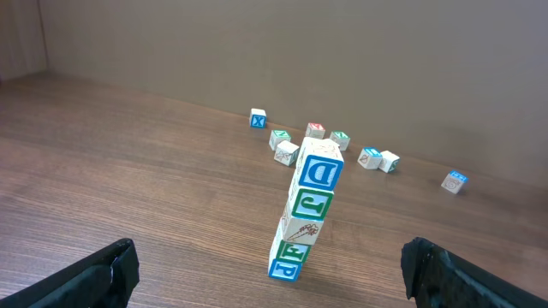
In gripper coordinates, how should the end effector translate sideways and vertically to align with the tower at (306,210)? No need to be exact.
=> 27 millimetres right and 71 millimetres down
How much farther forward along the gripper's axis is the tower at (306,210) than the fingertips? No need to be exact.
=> 117 millimetres
